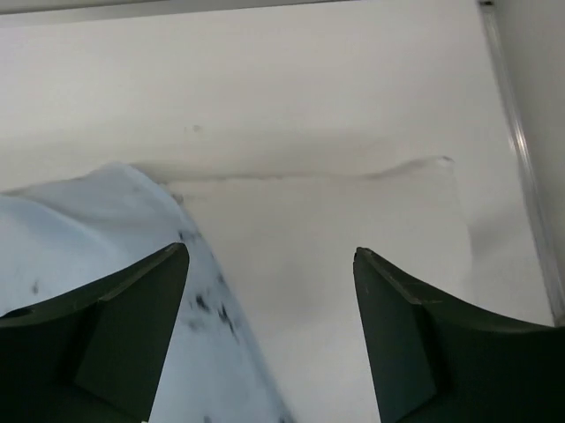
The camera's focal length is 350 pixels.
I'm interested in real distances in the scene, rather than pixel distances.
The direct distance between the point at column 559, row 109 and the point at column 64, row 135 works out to 29.8 in.
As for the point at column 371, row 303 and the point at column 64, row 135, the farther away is the point at column 64, row 135.
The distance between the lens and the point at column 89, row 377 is 3.0 in.
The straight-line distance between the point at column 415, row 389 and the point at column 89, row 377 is 2.9 in.
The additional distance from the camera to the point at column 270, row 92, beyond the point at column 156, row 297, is 13.8 in.
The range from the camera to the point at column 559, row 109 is 23.4 in.
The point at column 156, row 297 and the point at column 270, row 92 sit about 15.8 in from each other.
